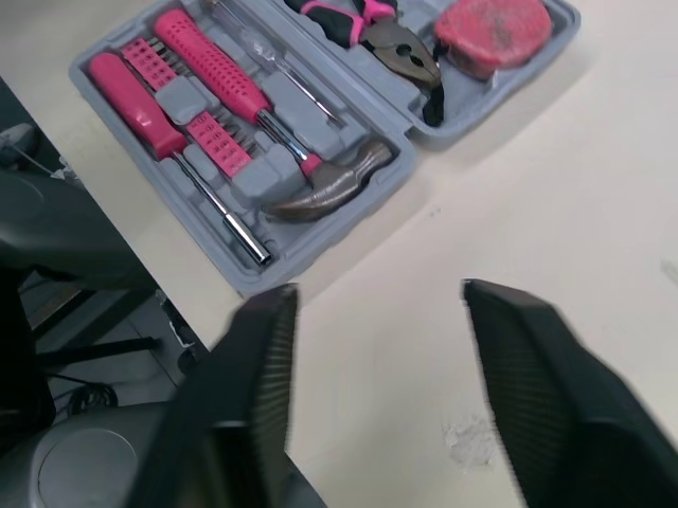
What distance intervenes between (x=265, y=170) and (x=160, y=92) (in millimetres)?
88

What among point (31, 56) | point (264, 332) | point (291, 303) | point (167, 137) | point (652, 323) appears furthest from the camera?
point (31, 56)

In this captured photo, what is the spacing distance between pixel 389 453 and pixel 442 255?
4.15 inches

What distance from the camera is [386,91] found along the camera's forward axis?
0.243 m

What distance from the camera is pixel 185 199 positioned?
231 millimetres

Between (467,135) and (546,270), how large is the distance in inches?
3.56

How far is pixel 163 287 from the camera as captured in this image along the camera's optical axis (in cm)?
23.4

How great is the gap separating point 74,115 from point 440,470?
309 mm

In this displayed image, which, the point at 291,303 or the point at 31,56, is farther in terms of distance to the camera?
the point at 31,56

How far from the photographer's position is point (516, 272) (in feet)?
0.734

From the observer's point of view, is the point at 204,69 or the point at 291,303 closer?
the point at 291,303

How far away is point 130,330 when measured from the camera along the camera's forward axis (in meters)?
0.895

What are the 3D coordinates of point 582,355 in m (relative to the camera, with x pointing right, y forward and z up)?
(0.039, 0.067, -0.016)

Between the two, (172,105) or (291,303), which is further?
(172,105)

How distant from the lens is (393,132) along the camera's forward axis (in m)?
0.230

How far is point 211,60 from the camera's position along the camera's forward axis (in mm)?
256

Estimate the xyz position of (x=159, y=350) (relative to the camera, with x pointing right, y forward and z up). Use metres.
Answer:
(-0.382, 0.862, -0.200)

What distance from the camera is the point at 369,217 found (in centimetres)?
24.0

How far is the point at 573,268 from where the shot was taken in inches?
8.79

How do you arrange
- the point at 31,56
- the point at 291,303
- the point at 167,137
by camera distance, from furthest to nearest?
1. the point at 31,56
2. the point at 167,137
3. the point at 291,303

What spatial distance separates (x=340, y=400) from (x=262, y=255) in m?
0.085

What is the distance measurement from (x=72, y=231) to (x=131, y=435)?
0.628 ft

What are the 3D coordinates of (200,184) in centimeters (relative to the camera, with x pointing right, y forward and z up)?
(-8.1, 23.6, 4.0)
